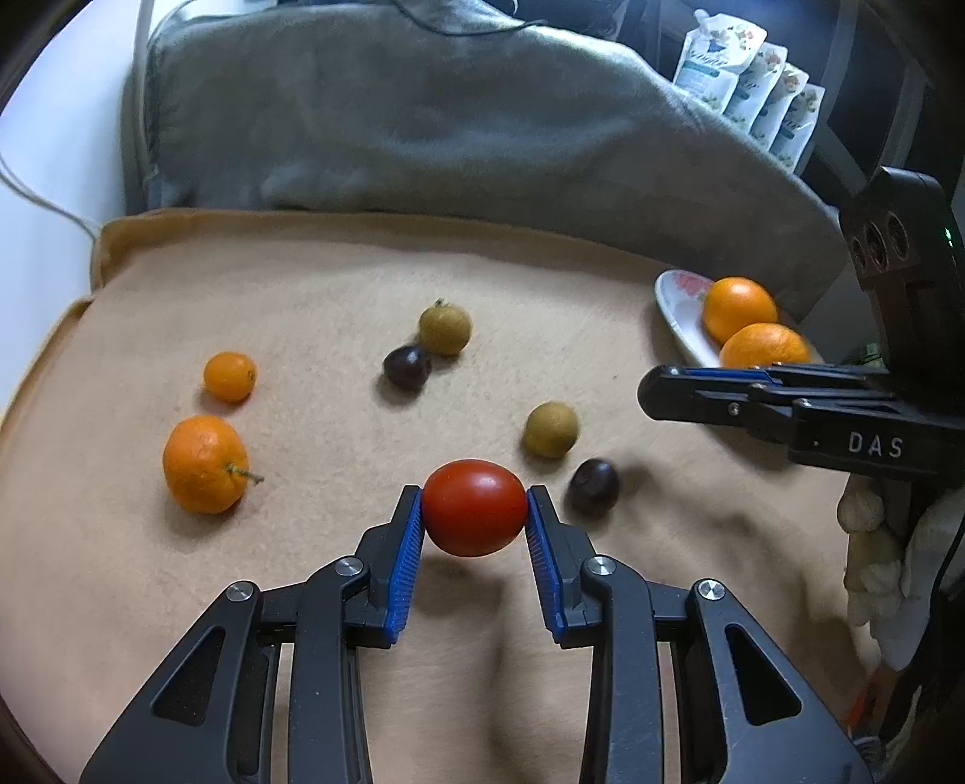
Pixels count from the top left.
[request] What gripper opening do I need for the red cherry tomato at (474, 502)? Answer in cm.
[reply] To fit around the red cherry tomato at (474, 502), the fingers should spread 3.2 cm.
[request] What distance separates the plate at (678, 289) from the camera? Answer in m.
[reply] The plate at (678, 289) sits 0.278 m from the camera.
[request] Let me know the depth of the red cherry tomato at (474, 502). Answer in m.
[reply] Measured from the camera, the red cherry tomato at (474, 502) is 0.103 m away.
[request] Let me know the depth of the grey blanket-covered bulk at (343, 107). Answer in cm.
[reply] The grey blanket-covered bulk at (343, 107) sits 18.2 cm from the camera.
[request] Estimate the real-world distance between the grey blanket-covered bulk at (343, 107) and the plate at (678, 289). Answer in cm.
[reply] A string stretched from the grey blanket-covered bulk at (343, 107) to the plate at (678, 289) would measure 30.1 cm.
